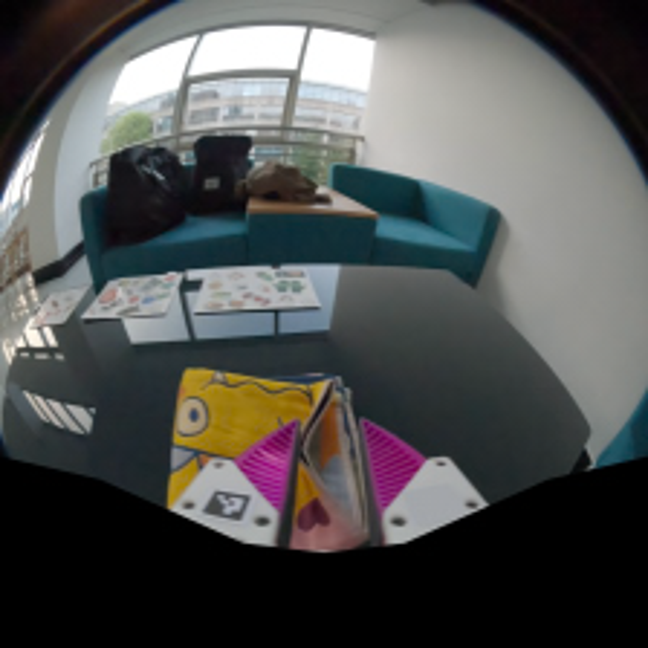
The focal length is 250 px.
> dist the surface at (227, 496) to the surface at (264, 148)? Give it in centimeters. Round it. Just the number.
296
> Depth to the surface at (415, 287), please. Give it in centimeters. Round it. Just the number.
53
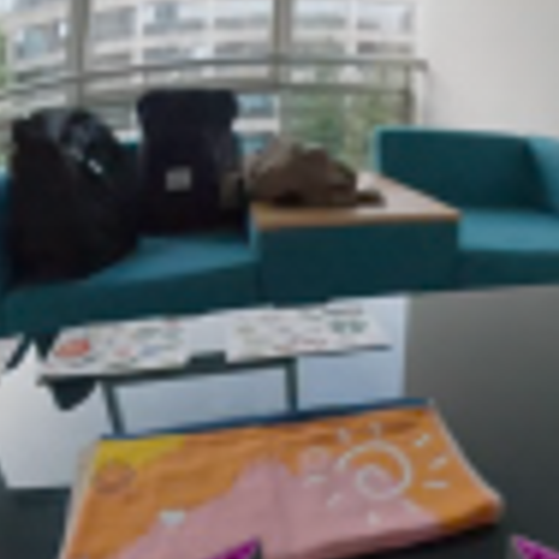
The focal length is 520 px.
> dist the surface at (359, 282) to the surface at (448, 282)? Give it in centimeters. Round it. Just the number.
22
> Depth to the surface at (318, 56), please. Give it in centimeters. Round it. Just the number.
294
